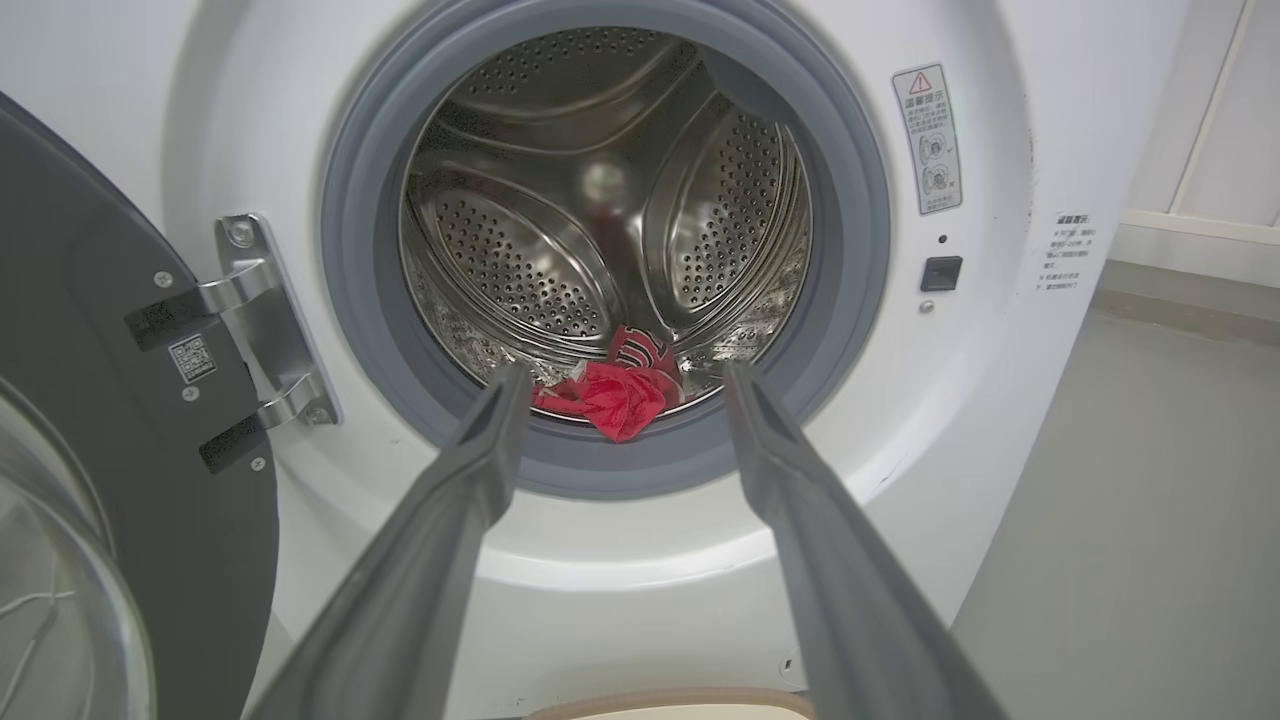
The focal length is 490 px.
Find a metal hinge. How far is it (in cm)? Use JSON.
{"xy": [246, 296], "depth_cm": 26.9}
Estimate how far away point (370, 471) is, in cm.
35.9
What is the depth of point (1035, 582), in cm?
61.4
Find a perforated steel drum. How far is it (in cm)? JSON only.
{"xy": [606, 213], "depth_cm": 67.4}
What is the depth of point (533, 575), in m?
0.398
